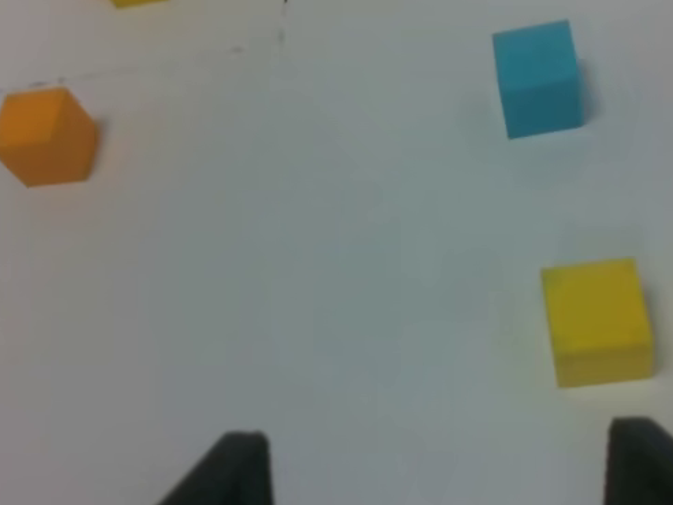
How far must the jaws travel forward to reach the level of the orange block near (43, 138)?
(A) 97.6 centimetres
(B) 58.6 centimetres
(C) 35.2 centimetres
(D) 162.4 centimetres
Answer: (C) 35.2 centimetres
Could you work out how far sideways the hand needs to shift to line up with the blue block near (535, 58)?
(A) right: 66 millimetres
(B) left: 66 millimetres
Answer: (A) right: 66 millimetres
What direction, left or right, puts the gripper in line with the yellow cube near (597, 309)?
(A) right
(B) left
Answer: (A) right
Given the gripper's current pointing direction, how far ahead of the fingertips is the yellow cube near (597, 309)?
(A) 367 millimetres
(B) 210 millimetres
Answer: (B) 210 millimetres
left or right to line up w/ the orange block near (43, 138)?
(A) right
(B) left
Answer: (B) left
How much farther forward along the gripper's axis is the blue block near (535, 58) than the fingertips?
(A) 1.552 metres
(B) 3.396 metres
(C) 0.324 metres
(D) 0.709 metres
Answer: (C) 0.324 metres
